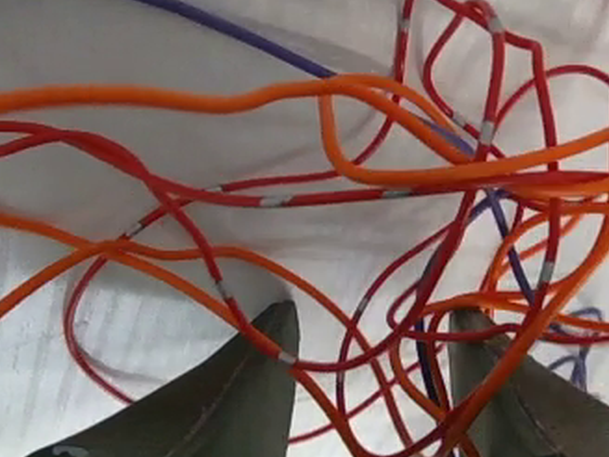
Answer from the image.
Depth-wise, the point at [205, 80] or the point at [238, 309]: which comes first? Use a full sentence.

Of the point at [205, 80] and the point at [238, 309], the lower depth value goes to the point at [205, 80].

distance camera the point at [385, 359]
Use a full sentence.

Relative to the camera, the point at [385, 359] sits at a depth of 16.7 cm.

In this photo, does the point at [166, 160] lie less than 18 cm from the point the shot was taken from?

Yes

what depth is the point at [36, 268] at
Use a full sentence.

The distance between the lens and the point at [36, 268] is 12.1 cm.

